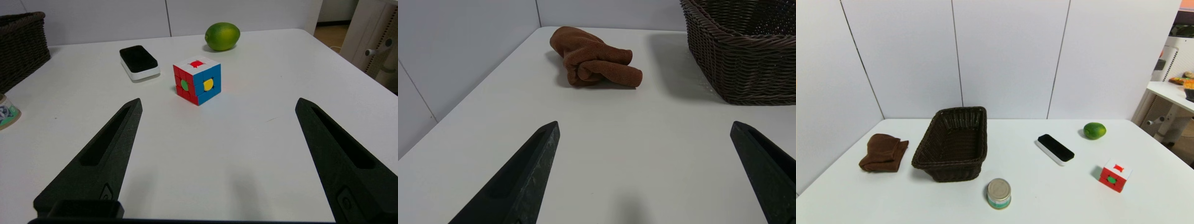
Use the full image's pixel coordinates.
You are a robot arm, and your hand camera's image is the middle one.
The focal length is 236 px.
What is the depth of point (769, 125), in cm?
30.3
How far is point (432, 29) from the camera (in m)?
0.285
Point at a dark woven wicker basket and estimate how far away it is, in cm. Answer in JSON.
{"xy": [764, 69], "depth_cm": 28.1}
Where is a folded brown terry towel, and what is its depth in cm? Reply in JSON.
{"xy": [595, 58], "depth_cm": 33.0}
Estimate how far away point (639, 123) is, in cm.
30.0
